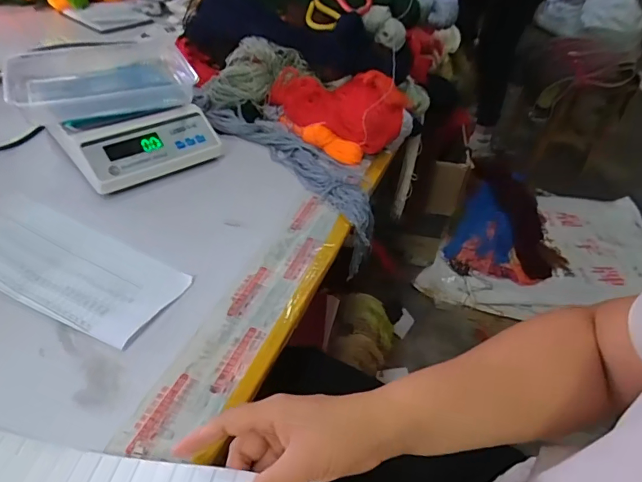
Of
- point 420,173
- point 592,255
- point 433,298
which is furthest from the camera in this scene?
point 592,255

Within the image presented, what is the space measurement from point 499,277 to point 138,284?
1147 mm

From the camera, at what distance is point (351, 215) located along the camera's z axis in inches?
23.92

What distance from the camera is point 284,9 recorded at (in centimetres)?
77.1

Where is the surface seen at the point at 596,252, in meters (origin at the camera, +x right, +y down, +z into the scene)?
(0.916, 0.038, 1.479)

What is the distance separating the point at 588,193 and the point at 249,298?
1710 millimetres

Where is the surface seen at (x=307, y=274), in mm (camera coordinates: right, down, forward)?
(-16, 40, 528)

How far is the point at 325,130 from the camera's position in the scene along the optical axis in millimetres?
707

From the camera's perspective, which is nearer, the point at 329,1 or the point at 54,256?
the point at 54,256

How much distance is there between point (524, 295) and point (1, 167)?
1289 millimetres

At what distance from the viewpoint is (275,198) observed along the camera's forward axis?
62.5 cm

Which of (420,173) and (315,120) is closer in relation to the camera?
(315,120)

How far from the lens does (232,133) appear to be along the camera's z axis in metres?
0.73

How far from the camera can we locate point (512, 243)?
4.585 ft

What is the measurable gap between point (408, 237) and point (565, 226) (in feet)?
2.09

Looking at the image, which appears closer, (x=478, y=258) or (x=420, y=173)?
(x=420, y=173)

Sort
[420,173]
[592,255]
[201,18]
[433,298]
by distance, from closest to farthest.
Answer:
[201,18] → [420,173] → [433,298] → [592,255]

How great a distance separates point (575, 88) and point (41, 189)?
5.479 ft

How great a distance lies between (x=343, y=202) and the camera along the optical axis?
0.62m

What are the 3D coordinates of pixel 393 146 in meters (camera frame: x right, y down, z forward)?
(0.120, -0.156, 0.736)

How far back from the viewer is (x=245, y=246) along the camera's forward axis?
561 mm

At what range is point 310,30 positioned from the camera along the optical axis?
766 mm

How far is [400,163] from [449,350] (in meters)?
0.58
